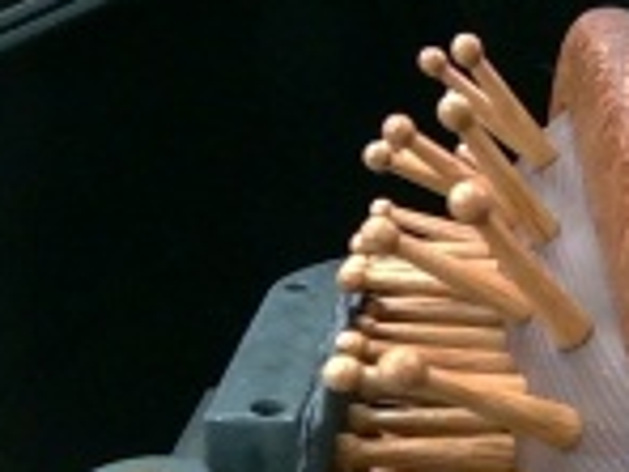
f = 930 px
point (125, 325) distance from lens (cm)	133
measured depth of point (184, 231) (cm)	135
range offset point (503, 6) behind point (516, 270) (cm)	140
